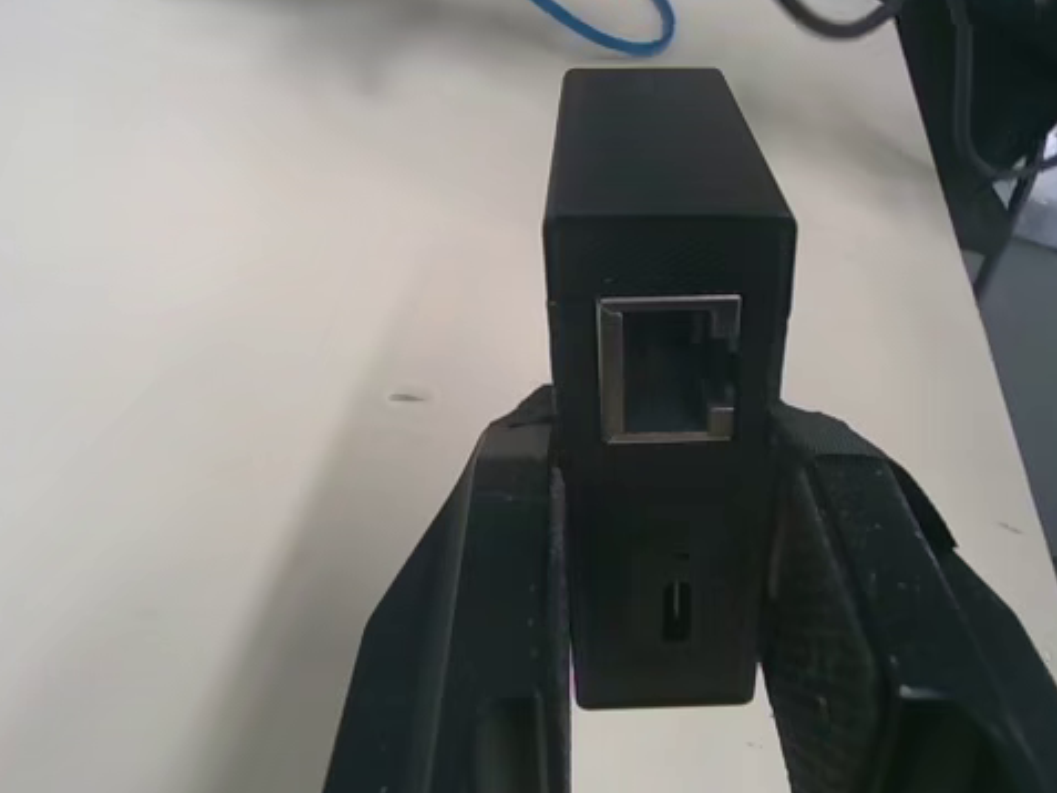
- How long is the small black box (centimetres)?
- 7.6 centimetres
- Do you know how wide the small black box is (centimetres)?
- 2.0 centimetres
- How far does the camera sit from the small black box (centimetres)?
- 7.5 centimetres
